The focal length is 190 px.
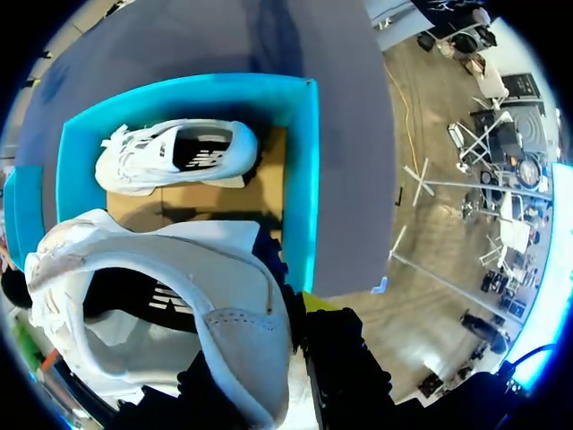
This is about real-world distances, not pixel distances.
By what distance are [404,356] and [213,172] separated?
3030 millimetres

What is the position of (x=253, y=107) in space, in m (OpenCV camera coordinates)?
(-0.041, -0.148, 0.216)

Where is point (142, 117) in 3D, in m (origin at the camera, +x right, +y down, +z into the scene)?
(-0.214, -0.153, 0.194)

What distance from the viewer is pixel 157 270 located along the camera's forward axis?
0.063 metres

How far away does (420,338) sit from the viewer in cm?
169.1

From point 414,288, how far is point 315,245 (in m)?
1.892

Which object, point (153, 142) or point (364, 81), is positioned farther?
point (364, 81)

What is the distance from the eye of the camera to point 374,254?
1.201 feet

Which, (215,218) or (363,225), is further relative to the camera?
(363,225)

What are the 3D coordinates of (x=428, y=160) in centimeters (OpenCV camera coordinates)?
(124.9, -51.0, 124.4)

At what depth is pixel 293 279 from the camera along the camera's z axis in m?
0.241

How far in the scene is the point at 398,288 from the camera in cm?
141.2

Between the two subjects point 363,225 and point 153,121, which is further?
point 363,225

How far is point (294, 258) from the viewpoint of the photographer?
0.238 m

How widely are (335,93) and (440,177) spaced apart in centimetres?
170.8

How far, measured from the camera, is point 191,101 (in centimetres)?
18.3

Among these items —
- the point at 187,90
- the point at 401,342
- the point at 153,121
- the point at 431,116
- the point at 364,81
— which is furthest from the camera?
the point at 401,342

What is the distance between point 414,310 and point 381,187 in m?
1.992

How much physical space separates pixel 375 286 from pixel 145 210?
49.9 centimetres

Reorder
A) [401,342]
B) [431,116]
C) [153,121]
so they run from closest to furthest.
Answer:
[153,121] < [431,116] < [401,342]

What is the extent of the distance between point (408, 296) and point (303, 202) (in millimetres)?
1907

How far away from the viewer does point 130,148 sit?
0.171m

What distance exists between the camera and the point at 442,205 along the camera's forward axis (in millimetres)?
1364
